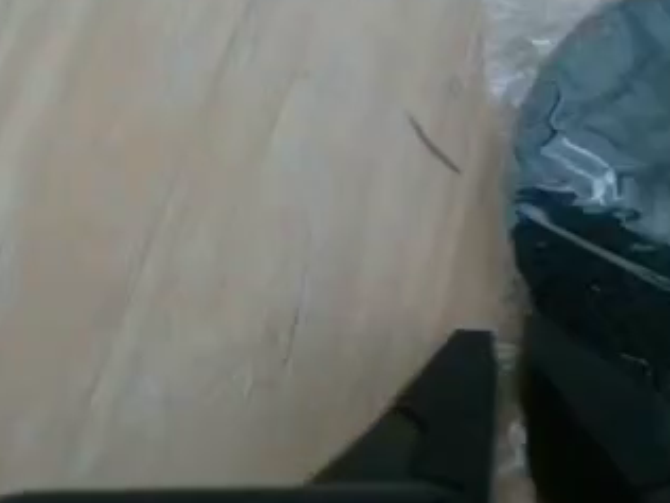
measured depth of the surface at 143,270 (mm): 104
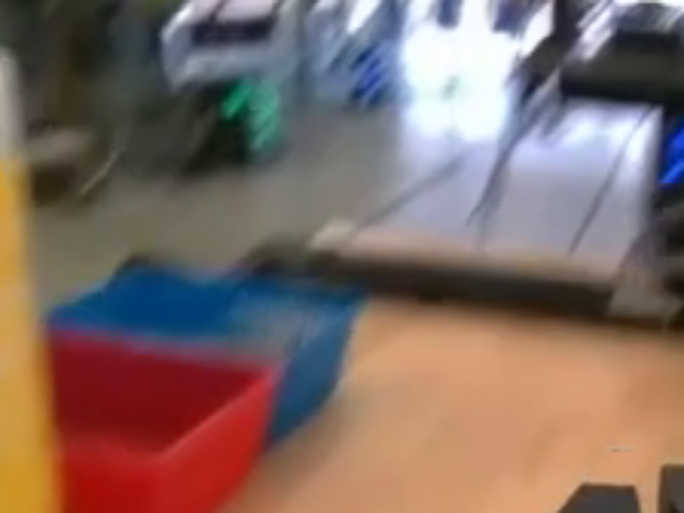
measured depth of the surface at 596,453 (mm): 525
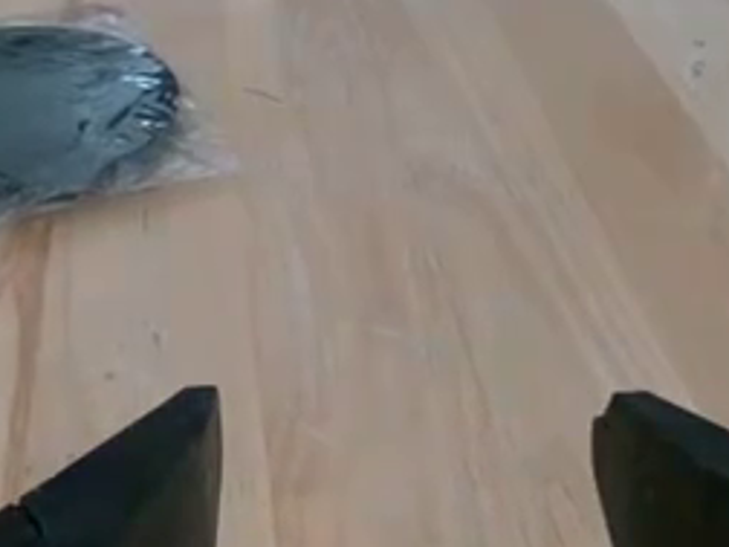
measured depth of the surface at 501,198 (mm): 257
